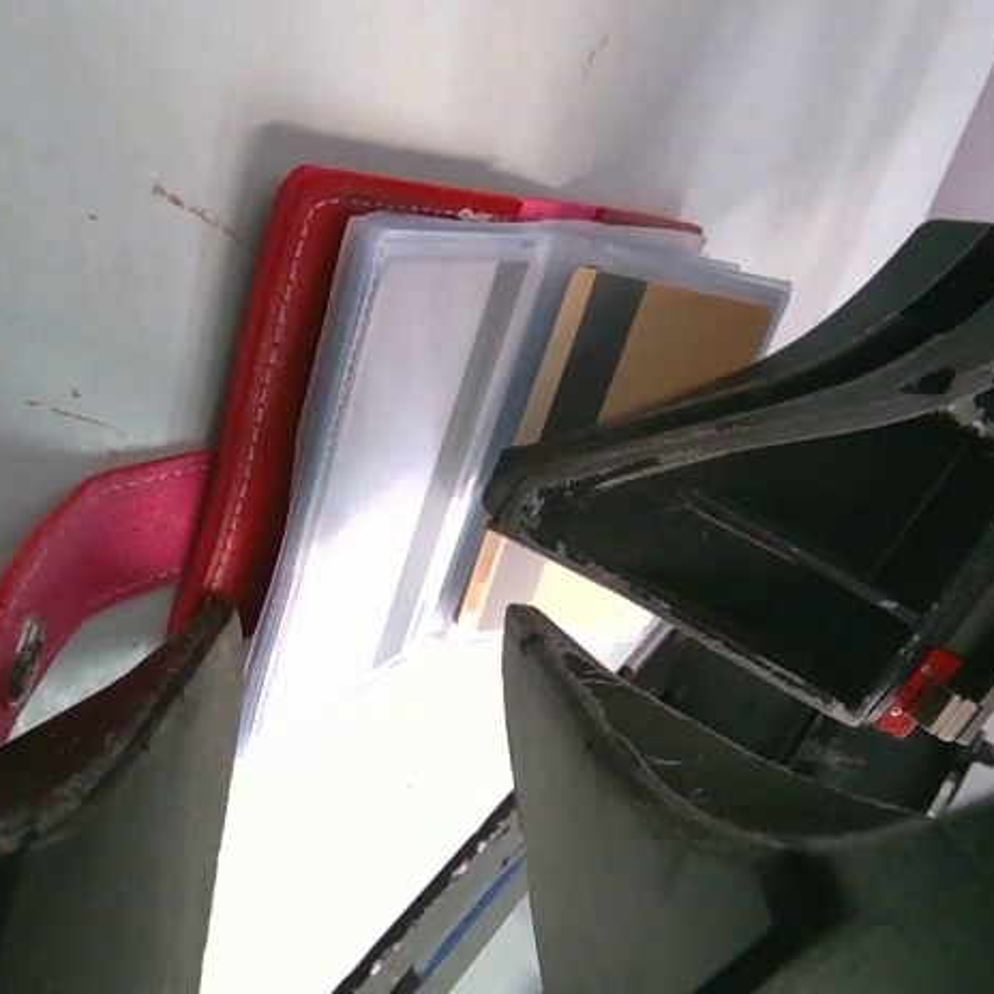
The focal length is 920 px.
Prompt: For the next grasp on the tan credit card, shift left or shift right?
Response: Right.

Prompt: How much more forward travel do the fingers need to be level with the tan credit card? I need it in inches. A rough figure will do.
Response: 3 inches.

